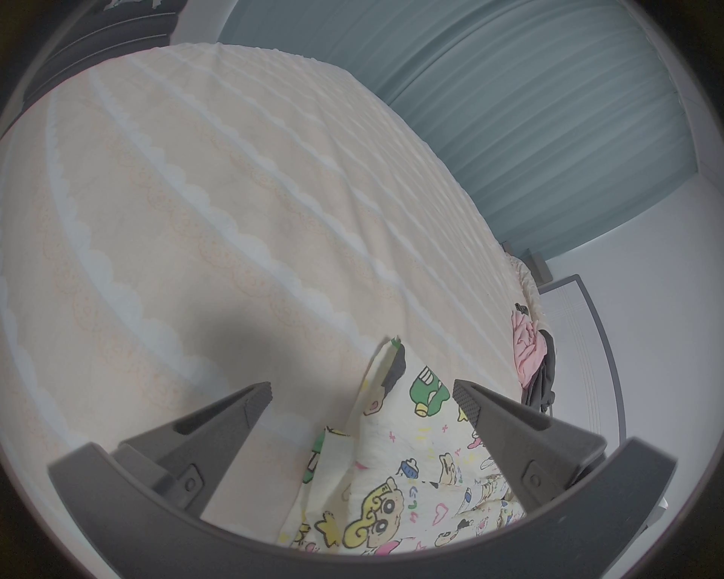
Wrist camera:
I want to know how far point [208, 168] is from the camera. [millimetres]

113 millimetres

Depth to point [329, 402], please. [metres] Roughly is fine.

0.11 metres

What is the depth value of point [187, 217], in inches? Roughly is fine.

4 inches

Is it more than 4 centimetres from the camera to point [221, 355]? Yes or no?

Yes

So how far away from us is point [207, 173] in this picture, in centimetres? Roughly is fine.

11 centimetres

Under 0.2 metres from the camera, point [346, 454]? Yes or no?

Yes

